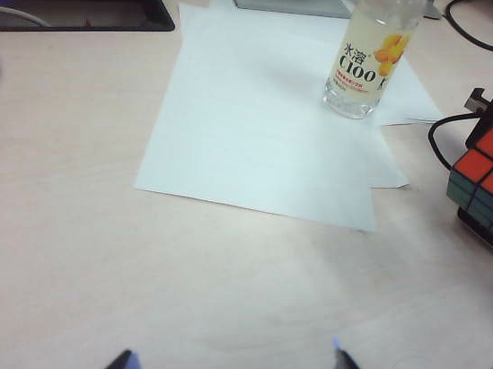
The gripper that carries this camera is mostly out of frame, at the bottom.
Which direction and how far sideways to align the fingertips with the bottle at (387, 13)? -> 0.110 metres to the right
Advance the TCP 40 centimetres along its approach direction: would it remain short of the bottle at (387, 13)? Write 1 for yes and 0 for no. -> 0
